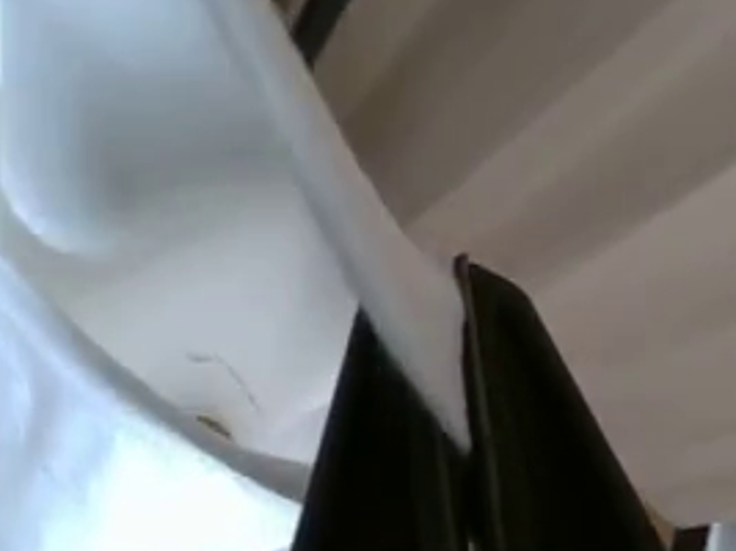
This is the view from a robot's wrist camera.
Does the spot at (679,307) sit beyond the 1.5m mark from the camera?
No

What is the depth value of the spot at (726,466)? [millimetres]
1290

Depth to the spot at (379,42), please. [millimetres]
833

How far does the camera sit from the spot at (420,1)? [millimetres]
768

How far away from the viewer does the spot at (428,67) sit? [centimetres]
82.9

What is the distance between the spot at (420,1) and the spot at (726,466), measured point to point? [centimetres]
87.9

